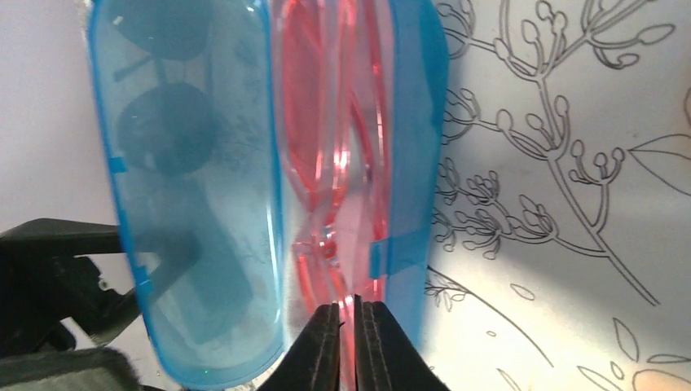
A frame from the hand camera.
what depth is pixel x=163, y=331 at Depth: 12.5 cm.
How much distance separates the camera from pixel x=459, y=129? That's 10.2 cm.
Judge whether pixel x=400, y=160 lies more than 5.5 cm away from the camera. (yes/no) yes
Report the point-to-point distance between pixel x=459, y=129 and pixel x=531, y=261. 4.2 cm or so.
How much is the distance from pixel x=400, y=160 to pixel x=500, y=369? approx 7.3 cm
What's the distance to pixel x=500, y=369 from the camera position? Its depth is about 11.0 cm.
